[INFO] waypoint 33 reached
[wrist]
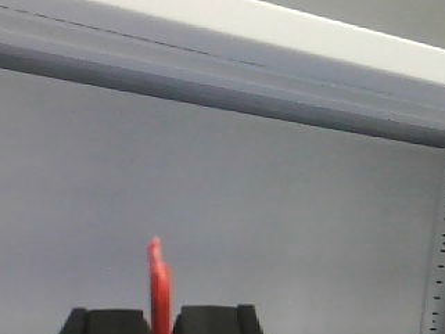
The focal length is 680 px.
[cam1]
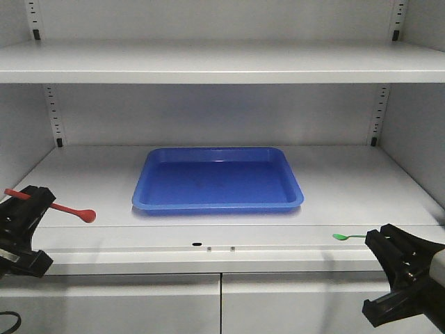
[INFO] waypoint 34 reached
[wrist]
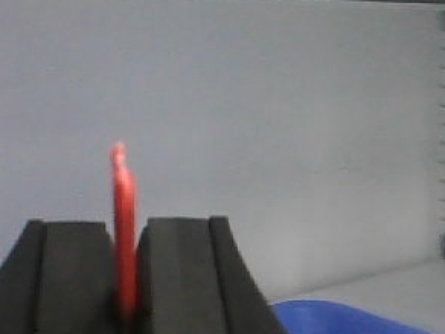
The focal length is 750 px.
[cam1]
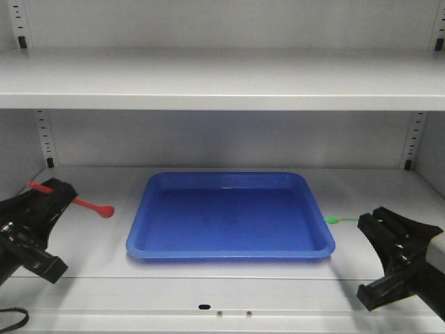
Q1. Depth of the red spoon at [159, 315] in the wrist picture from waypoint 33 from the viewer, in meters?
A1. 0.101

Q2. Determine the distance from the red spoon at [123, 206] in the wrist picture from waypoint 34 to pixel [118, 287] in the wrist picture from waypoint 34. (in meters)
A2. 0.014

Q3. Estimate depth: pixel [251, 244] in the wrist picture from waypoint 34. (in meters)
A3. 0.681

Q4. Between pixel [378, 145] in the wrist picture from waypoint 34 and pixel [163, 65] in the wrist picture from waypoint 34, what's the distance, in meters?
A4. 0.269

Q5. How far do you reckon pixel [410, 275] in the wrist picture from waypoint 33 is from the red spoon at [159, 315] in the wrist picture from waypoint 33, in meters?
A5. 0.829

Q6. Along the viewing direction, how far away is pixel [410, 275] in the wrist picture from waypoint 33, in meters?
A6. 0.885

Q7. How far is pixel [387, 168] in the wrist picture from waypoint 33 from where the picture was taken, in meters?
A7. 0.855

